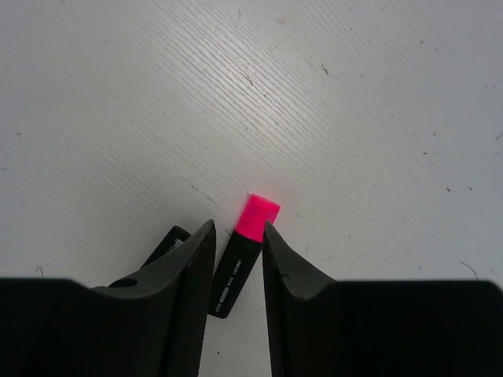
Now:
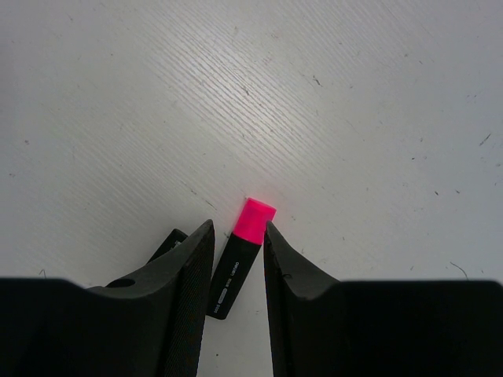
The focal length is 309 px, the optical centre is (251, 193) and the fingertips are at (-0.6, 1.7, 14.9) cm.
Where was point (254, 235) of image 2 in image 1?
[257, 233]
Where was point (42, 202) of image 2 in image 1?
[37, 197]
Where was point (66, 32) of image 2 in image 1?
[57, 16]
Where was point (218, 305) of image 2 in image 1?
[219, 304]
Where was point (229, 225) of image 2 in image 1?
[232, 222]
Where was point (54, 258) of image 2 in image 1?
[52, 256]
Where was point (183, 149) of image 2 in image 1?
[183, 143]
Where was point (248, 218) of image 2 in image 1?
[251, 215]
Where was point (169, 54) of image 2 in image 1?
[168, 41]
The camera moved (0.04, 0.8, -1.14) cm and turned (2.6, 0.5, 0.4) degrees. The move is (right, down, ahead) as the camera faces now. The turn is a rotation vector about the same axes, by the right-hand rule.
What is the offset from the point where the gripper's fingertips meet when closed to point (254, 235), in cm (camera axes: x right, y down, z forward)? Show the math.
In image 1: (257, 233)
Lens distortion: small
With the camera's turn undone = (257, 233) rotated by (-2.6, -0.5, -0.4) degrees = (255, 247)
Shift in y = 247 − 235 = 12 px
Pixels from centre = 247 − 193 = 54 px
Depth = (focal length × move down − pixels from centre × move ahead) / shift = (309 × 0.8 − 54 × (-1.14)) / 12 = (247.2 − (-61.56)) / 12 = 308.76 / 12 = 25.7 cm
Right of the camera = (x − centre x) × depth / focal length = (254 − 251) × 25.7 / 309 = 0.2 cm
Down from the camera = (y − centre y) × depth / focal length = (235 − 193) × 25.7 / 309 = 3.5 cm
From the fingertips = (right, down, depth) − fingertips = (0.2, 3.5, 25.7) − (-0.6, 1.7, 14.9) = (0.8, 1.8, 10.8) cm
Between the fingers? no
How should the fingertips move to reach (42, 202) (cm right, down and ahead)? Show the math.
In image 1: (37, 197)
Lens distortion: small
With the camera's turn undone = (37, 197) rotated by (-2.6, -0.5, -0.4) degrees = (33, 213)
Shift in y = 213 − 202 = 11 px
Pixels from centre = 213 − 193 = 20 px
Depth = (focal length × move down − pixels from centre × move ahead) / shift = (309 × 0.8 − 20 × (-1.14)) / 11 = (247.2 − (-22.8)) / 11 = 270 / 11 = 24.5 cm
Right of the camera ≈ -16.8 cm
Down from the camera ≈ 0.7 cm
From the fingertips = (right, down, depth) − fingertips = (-16.8, 0.7, 24.5) − (-0.6, 1.7, 14.9) = (-16.2, -1.0, 9.6) cm
Between the fingers? no
